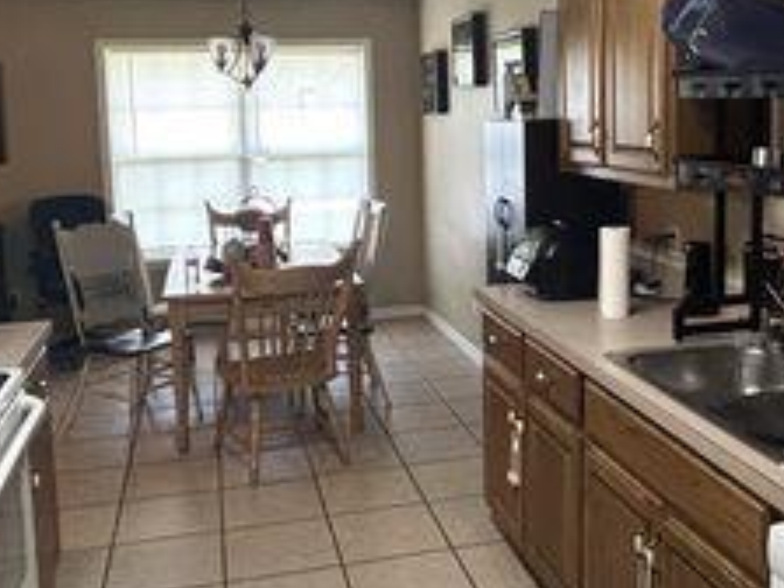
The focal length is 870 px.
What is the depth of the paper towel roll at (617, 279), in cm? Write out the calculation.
Edges: (614, 225), (614, 322)
Physical span ~ 29.4 cm
Span in the image = 322 - 225 = 97 px
Distance from the camera = focal length * physical span / span in the image = 870 * 29.4 / 97 = 263.7 cm
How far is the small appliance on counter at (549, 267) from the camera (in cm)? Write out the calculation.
Edges: (504, 266), (596, 266)
Physical span ~ 31.7 cm
Span in the image = 596 - 504 = 92 px
Distance from the camera = focal length * physical span / span in the image = 870 * 31.7 / 92 = 299.8 cm
